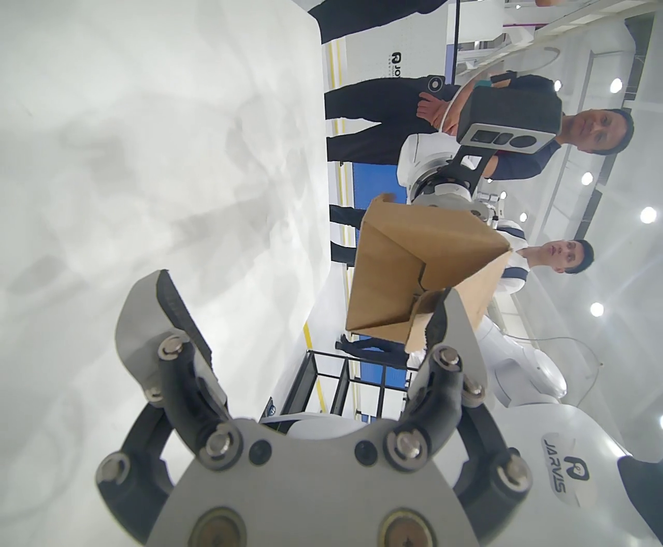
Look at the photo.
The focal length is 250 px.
From the viewpoint of this photo, the carton at x=414, y=258 is 5.8 inches away.
The spot at x=207, y=130 is at a depth of 9.5 inches.
The straight-line distance between the carton at x=414, y=258 and the spot at x=374, y=317 is 2.0 inches.
Along the camera's viewing axis, the spot at x=82, y=116 is 5.4 inches out.
Along the camera's viewing axis, the spot at x=549, y=62 is 139.8 inches out.
